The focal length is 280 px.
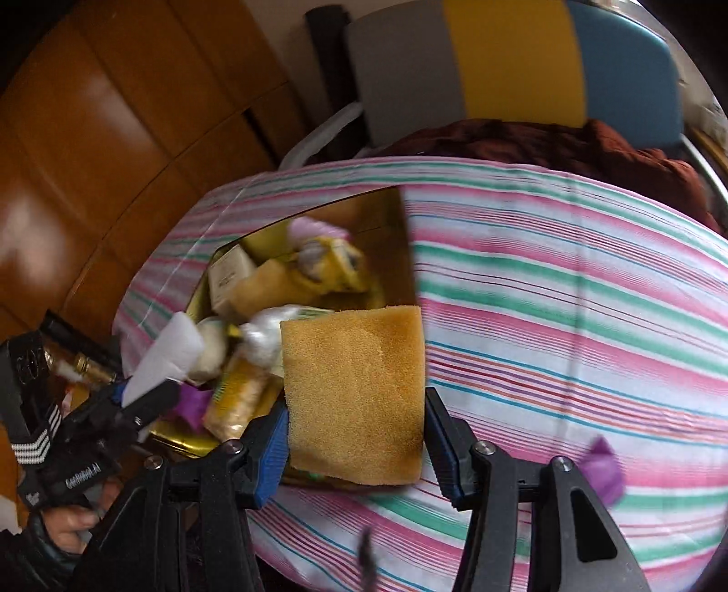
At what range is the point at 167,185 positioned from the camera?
2.485 ft

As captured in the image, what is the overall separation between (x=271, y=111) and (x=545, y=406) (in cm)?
144.0

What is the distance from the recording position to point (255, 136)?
99.5 cm

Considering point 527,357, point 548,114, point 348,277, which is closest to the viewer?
point 527,357

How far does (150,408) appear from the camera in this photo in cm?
13.7

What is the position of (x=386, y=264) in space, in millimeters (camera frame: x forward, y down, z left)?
(290, -56, -30)

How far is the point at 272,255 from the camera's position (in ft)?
1.219

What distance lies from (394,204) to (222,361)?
10.26 inches

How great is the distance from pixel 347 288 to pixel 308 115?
141.1cm

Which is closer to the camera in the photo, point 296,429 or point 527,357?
point 296,429

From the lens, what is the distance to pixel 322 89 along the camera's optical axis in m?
1.035

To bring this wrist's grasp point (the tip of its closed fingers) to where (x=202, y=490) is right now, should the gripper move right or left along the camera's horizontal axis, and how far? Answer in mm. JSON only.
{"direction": "left", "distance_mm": 41}

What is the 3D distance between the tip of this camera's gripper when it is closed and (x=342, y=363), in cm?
3.6

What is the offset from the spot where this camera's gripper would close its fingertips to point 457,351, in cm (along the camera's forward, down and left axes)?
(8.4, -1.0, -7.9)

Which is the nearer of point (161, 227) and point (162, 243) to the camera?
point (162, 243)

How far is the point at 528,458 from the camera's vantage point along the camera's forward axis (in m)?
0.150

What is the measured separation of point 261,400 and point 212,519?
209 millimetres

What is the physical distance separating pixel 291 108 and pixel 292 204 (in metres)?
1.085

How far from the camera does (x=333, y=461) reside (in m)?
0.098

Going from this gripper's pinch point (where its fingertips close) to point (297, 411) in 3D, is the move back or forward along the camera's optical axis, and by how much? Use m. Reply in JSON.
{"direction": "back", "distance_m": 0.030}

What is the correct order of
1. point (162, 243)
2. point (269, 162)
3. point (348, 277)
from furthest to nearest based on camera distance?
1. point (269, 162)
2. point (162, 243)
3. point (348, 277)

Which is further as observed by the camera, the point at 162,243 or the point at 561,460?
the point at 162,243

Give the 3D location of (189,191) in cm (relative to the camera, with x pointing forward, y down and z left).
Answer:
(84.0, -48.0, 63.3)

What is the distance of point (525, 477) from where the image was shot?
61 mm

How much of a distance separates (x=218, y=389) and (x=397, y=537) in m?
0.208

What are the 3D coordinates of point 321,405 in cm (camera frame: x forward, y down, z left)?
(9.9, 3.2, 1.3)

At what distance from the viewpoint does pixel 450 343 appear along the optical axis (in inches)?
8.66
